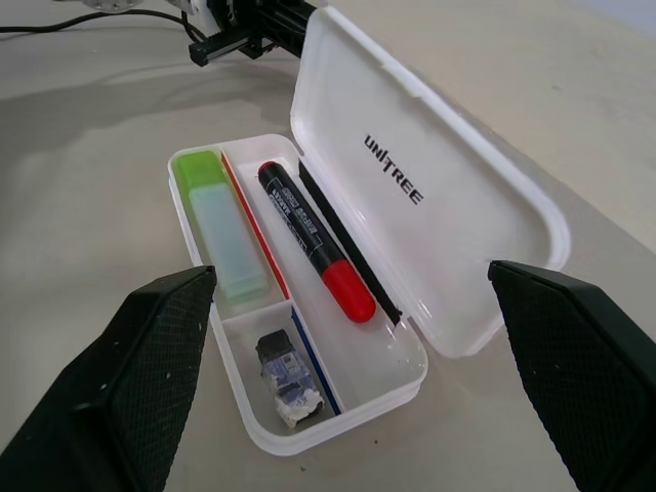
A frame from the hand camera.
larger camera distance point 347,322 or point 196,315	point 347,322
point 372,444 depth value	18 cm
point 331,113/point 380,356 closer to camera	point 380,356
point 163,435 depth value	7 cm
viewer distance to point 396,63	22 cm
